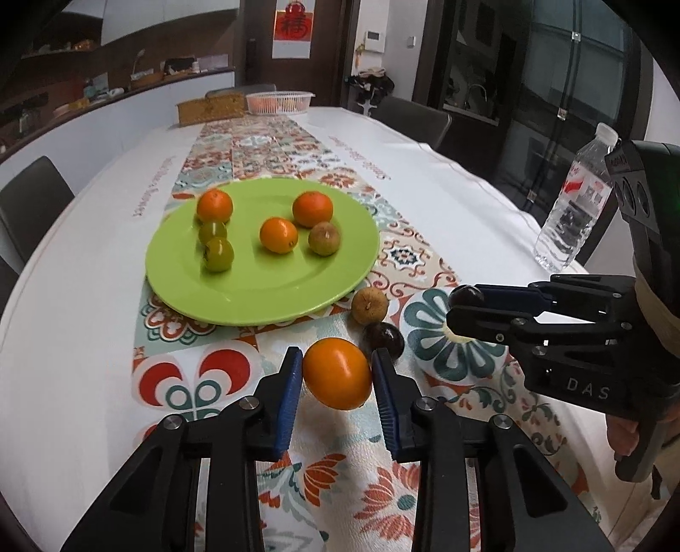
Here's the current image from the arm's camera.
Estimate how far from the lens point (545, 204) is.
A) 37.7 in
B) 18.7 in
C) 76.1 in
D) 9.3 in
A) 37.7 in
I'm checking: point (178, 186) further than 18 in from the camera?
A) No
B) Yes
A) No
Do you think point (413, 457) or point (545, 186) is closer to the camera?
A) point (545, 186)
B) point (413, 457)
B) point (413, 457)
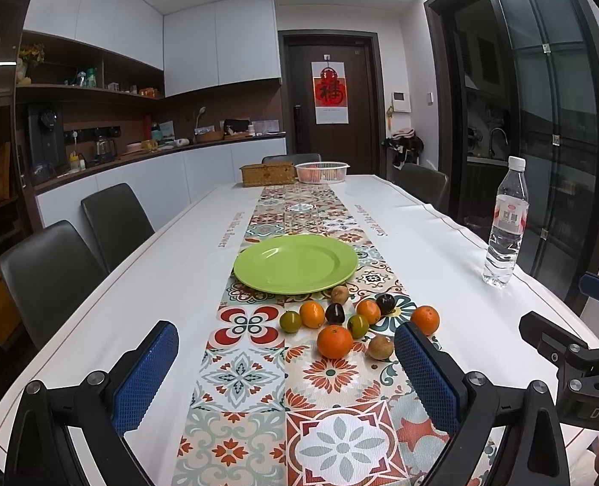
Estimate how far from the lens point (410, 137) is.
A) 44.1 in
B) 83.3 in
B) 83.3 in
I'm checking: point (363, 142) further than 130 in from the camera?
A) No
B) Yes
A) No
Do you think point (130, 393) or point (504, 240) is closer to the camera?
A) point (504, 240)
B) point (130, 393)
B) point (130, 393)
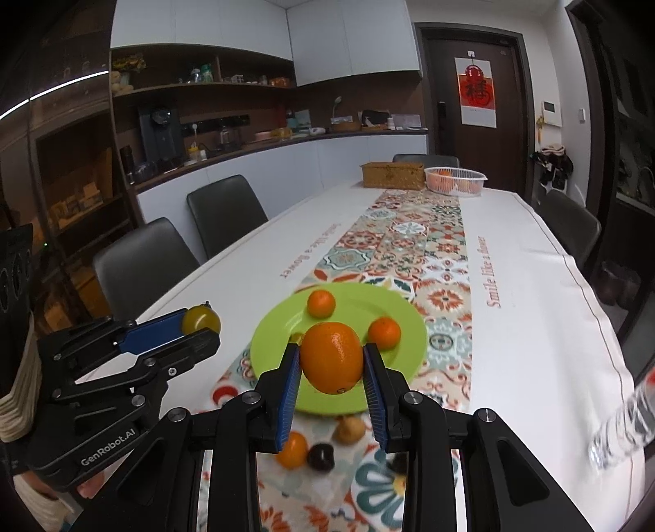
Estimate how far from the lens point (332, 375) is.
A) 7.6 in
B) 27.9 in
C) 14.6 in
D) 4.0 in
D) 4.0 in
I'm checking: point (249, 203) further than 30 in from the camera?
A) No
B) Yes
B) Yes
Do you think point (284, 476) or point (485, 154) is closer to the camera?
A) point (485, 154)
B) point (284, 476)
B) point (284, 476)
